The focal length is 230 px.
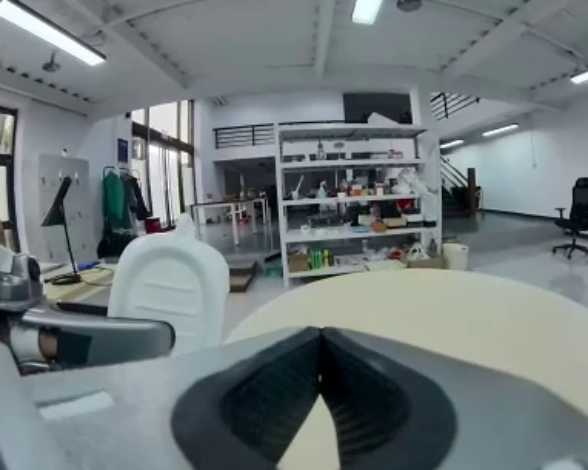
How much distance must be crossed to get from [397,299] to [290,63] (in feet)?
10.605

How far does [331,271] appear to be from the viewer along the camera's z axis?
2698 millimetres

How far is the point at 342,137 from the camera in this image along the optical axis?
9.634 feet

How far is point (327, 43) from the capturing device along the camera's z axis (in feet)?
6.377

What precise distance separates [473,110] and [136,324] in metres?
6.022

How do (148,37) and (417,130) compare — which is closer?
(148,37)

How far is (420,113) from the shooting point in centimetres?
271.3

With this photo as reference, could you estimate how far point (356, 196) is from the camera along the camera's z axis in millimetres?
2567

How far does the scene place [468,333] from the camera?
1.493 feet

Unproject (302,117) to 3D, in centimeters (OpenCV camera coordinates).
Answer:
(15.1, -267.9, 491.6)

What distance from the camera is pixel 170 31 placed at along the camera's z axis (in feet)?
5.784

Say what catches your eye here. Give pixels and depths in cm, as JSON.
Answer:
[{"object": "soap dish", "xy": [167, 290], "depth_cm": 16.2}]

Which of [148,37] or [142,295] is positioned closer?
[142,295]

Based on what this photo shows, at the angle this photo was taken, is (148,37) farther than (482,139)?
No

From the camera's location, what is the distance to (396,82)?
2.682 m

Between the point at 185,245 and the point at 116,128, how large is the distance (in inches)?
206.87

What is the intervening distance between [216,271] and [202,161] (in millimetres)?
5380

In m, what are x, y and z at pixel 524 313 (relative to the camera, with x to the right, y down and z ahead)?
(0.621, 0.237, 0.446)
